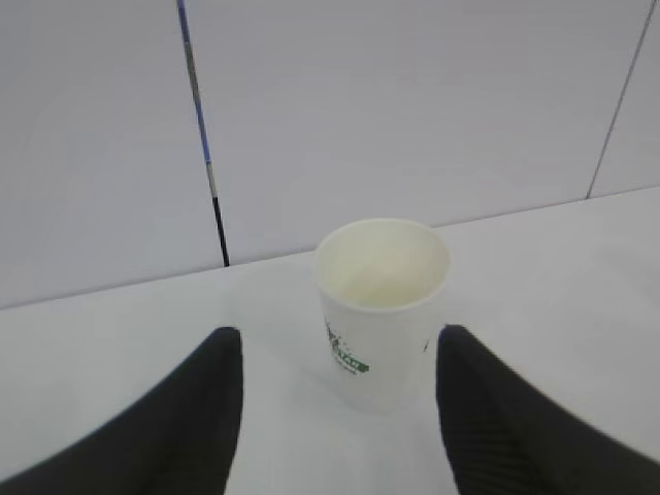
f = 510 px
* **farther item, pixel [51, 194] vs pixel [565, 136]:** Pixel [565, 136].
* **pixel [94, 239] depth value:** 438 mm.
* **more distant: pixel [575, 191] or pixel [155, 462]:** Pixel [575, 191].
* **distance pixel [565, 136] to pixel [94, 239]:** 455 mm.
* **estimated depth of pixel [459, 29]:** 414 mm.
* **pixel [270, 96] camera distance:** 405 mm.
